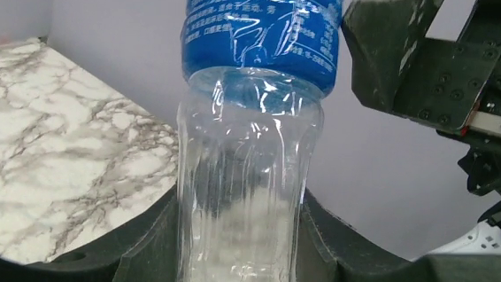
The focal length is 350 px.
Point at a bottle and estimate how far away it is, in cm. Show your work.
Pixel: (259, 36)
Edges: (179, 136), (313, 148)
Apparent span = √((313 − 179)² + (148 − 136)²) = 135 px
Actual span ≈ 4.7 cm
Depth = focal length × actual span / apparent span = 350 × 4.7 / 135 = 12.2 cm
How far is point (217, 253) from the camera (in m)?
0.113
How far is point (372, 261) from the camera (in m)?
0.070
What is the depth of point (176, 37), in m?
0.705
